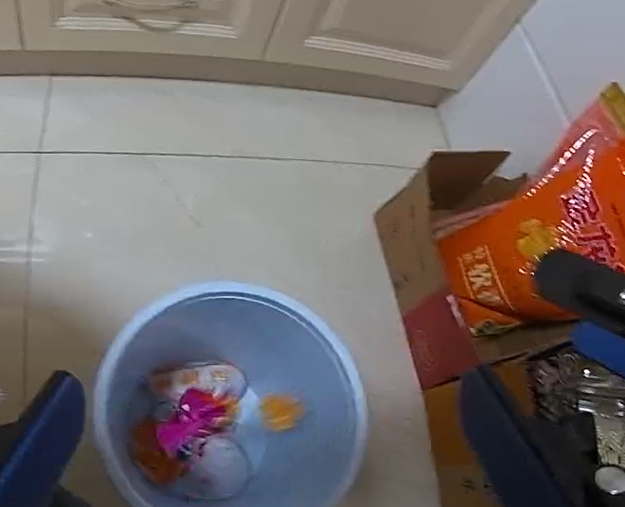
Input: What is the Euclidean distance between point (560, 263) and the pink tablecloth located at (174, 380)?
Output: I can't see the pink tablecloth here.
